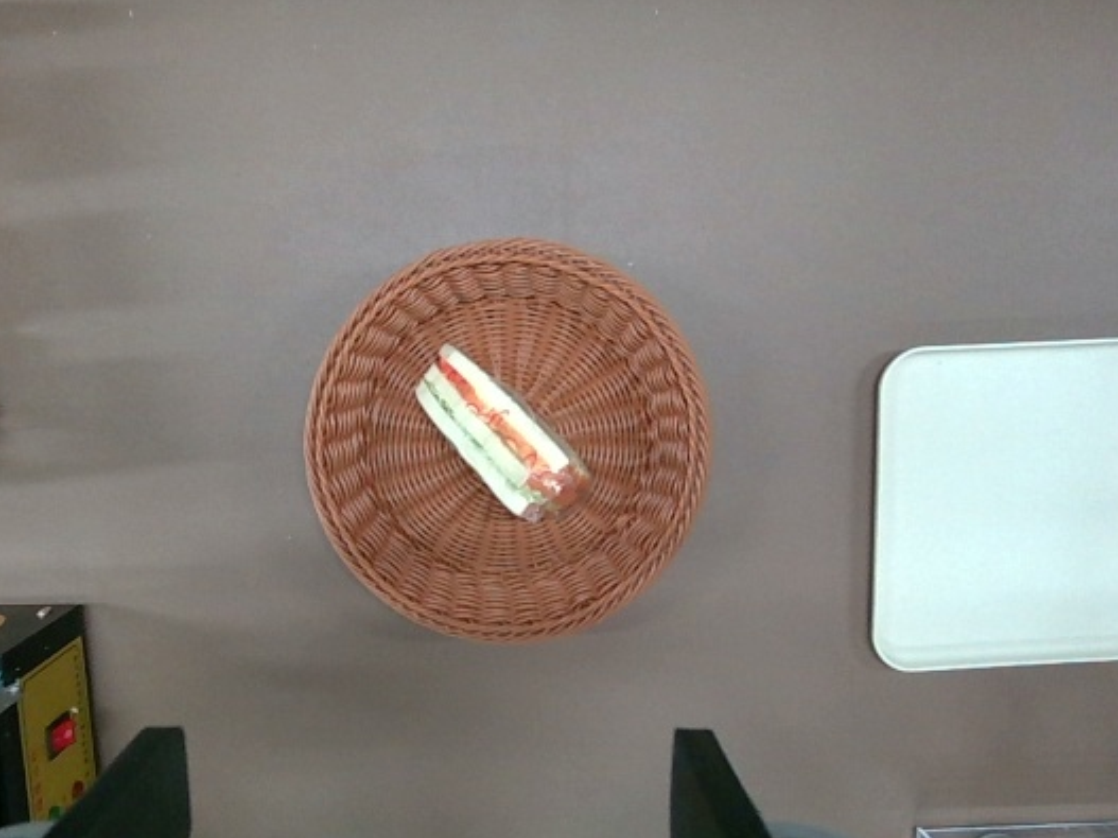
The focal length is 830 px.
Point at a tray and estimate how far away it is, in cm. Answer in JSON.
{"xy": [1023, 499], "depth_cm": 63.6}
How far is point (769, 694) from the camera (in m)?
0.662
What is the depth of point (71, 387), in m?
0.612
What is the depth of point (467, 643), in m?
0.647
